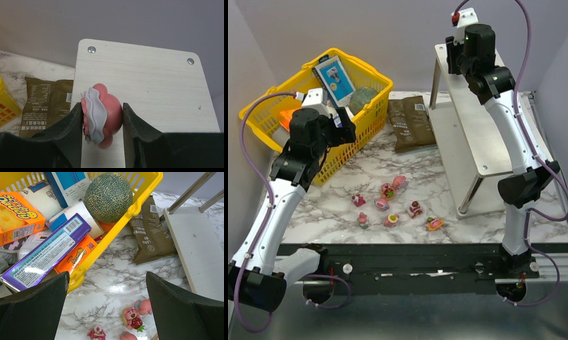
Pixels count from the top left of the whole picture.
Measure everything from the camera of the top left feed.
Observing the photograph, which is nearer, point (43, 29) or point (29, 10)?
point (29, 10)

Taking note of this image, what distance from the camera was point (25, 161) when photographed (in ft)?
0.144

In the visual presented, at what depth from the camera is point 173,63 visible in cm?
23.3

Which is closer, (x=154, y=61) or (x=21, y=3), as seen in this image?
(x=154, y=61)

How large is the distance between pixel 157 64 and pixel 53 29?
0.340 m

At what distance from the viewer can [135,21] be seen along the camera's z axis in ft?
1.196

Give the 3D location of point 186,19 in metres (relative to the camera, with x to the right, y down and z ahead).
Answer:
(0.170, -0.146, 0.336)

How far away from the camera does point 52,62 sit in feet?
1.916

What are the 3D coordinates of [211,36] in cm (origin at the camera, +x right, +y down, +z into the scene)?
(24.4, -11.7, 36.5)

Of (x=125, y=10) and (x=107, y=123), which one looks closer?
(x=107, y=123)

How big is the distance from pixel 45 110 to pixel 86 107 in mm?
383

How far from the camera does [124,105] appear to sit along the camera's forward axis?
128mm

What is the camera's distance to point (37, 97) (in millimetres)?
448

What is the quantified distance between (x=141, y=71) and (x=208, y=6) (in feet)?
0.742

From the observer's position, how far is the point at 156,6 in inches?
12.68

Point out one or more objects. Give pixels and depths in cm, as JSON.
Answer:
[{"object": "pink plastic toy", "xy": [112, 113], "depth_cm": 12.3}, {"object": "shelf", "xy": [154, 82], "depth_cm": 21.2}]

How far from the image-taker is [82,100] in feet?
0.408

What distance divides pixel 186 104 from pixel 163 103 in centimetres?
3.4
